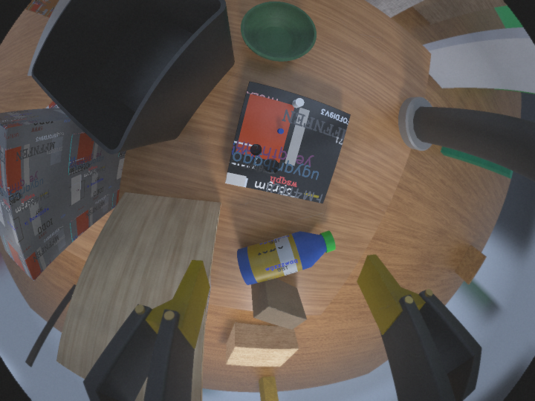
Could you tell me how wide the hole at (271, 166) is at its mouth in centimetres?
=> 1.8 centimetres.
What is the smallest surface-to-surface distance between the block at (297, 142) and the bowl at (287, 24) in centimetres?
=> 3.0 centimetres.
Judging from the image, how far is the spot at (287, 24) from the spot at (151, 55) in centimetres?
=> 17.5 centimetres.
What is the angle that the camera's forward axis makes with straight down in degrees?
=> 22 deg.
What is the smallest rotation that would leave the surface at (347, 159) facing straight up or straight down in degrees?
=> 0 deg.
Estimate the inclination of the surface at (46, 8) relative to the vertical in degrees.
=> 0 deg.
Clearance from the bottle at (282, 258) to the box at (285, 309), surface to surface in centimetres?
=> 1.5 centimetres.
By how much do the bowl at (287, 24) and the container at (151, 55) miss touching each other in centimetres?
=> 1.5 centimetres.
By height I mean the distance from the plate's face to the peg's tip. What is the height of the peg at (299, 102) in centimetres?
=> 1.6 centimetres.
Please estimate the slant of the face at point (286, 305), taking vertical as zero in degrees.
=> 0 deg.
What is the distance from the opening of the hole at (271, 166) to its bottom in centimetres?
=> 0.9 centimetres.
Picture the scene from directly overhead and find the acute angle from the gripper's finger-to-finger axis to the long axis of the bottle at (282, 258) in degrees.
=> 16 deg.
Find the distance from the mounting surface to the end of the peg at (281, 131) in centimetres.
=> 0.8 centimetres.
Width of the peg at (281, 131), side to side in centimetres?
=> 0.6 centimetres.
